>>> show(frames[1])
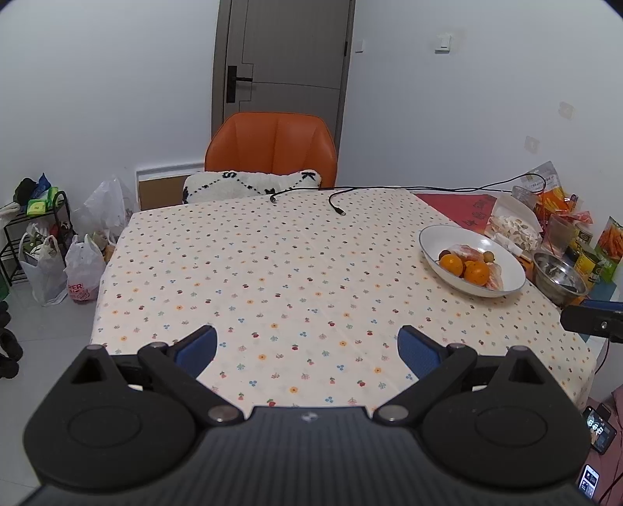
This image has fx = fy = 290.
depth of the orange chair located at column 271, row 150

roughly 104.2 cm

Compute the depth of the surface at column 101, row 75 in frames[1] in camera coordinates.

roughly 107.8 cm

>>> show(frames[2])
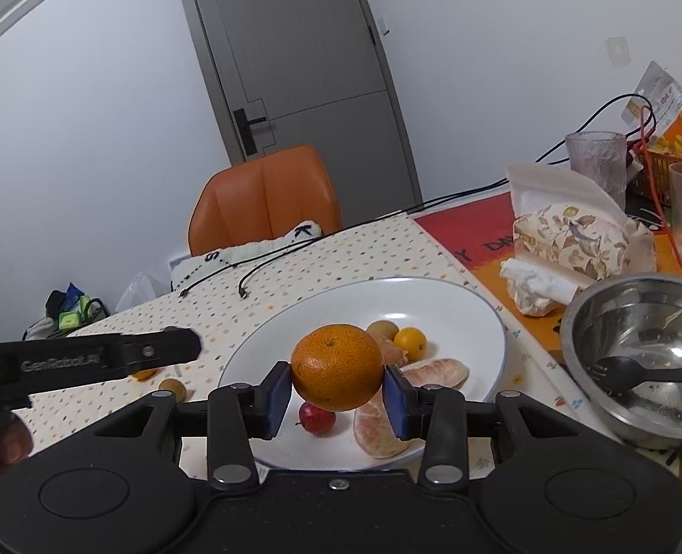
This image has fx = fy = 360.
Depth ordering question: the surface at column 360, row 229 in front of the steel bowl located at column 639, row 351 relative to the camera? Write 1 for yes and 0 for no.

0

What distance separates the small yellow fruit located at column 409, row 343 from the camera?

roughly 26.1 cm

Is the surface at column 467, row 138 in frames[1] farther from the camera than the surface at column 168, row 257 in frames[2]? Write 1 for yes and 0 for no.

0

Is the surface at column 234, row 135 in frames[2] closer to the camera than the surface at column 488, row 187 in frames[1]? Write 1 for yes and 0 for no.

0

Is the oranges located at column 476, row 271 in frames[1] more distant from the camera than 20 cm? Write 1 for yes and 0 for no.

1

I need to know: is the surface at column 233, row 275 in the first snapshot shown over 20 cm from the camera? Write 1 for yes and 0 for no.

1

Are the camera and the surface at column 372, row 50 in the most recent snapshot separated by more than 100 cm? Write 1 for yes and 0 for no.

1

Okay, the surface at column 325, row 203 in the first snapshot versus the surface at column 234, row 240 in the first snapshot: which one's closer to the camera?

the surface at column 234, row 240 in the first snapshot

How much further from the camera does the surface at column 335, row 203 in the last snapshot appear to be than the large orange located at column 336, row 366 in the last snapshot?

roughly 74.3 cm

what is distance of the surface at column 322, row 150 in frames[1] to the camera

roughly 98.5 cm

